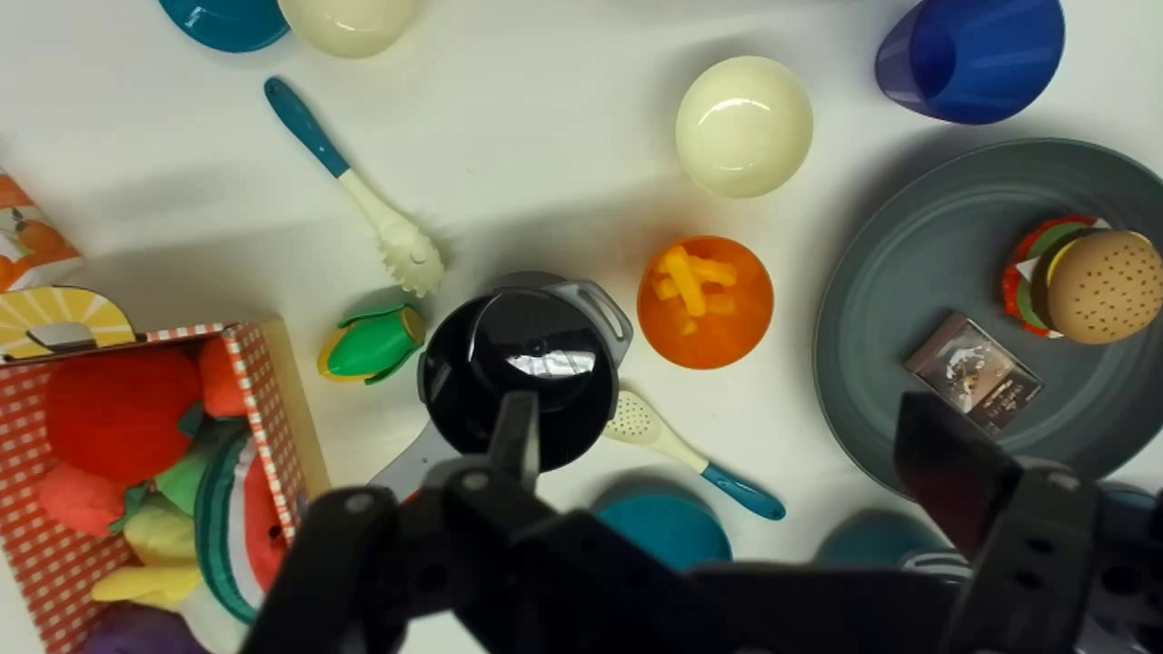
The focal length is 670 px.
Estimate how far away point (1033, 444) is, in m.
0.476
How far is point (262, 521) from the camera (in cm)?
41.2
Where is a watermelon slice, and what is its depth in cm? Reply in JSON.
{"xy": [255, 528], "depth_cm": 41.0}
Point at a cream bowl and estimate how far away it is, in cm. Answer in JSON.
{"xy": [745, 131], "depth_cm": 41.3}
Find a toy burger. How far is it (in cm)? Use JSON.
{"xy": [1105, 285], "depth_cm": 37.8}
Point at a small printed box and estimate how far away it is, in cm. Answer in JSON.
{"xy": [978, 373], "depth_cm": 44.5}
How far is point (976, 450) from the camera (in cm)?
12.7
